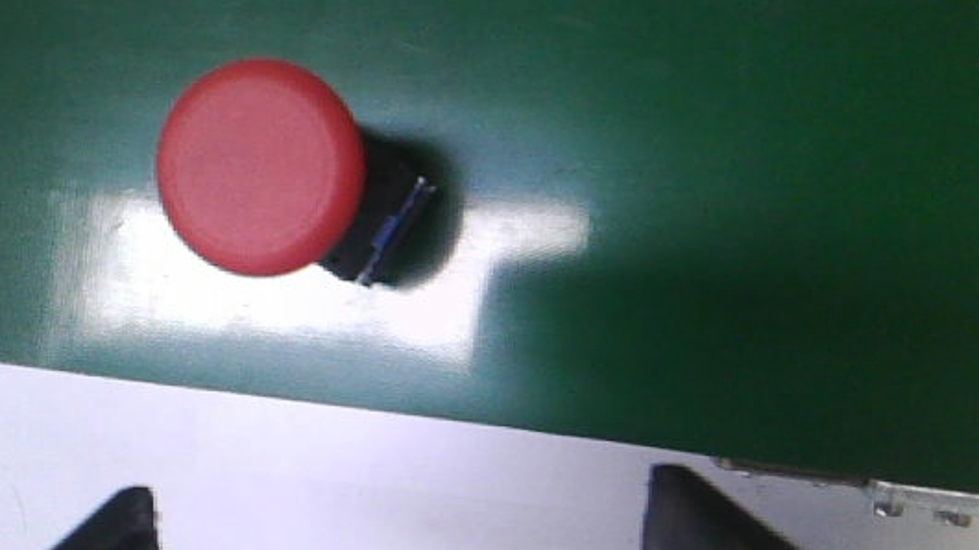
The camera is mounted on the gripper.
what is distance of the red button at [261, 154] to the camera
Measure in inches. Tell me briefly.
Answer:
The range from the camera to the red button at [261, 154] is 6.2 inches.
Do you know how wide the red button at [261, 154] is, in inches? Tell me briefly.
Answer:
A gripper closing on the red button at [261, 154] needs an opening of about 1.5 inches.
